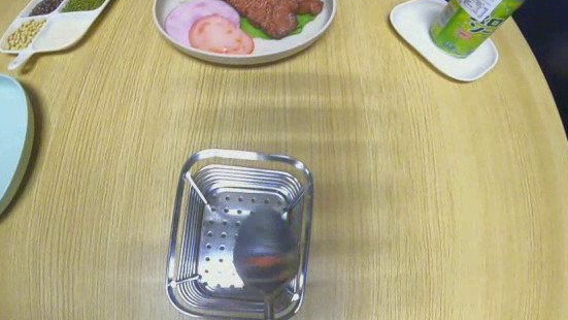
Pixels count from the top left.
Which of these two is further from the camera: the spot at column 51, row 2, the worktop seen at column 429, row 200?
the spot at column 51, row 2
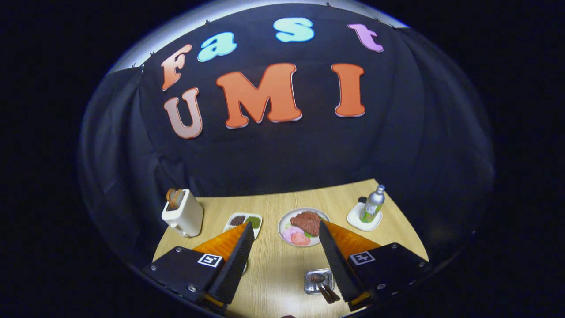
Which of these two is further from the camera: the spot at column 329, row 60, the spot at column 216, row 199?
the spot at column 216, row 199
